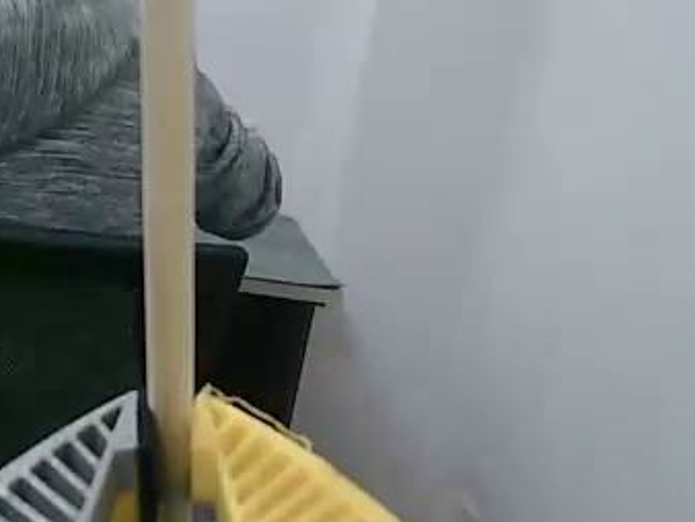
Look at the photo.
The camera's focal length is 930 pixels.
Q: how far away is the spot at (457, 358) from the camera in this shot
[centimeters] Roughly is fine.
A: About 137 centimeters.
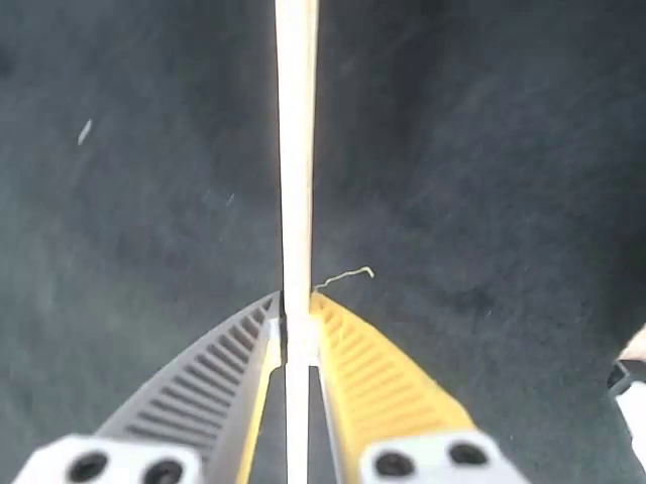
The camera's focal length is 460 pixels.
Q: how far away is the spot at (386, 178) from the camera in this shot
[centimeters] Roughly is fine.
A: About 15 centimeters.
